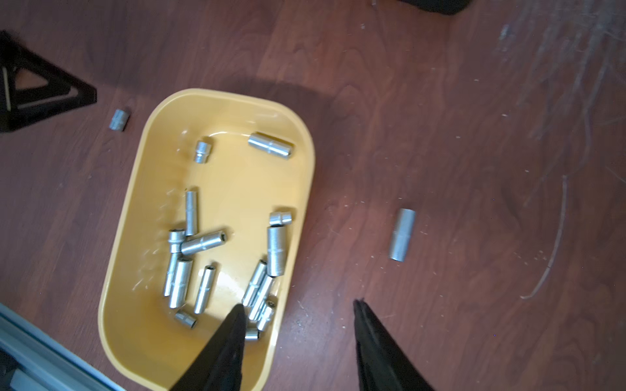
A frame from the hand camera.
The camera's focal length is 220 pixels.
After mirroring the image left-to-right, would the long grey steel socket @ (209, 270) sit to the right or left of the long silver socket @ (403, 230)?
right

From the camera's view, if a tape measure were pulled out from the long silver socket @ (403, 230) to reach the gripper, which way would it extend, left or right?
left

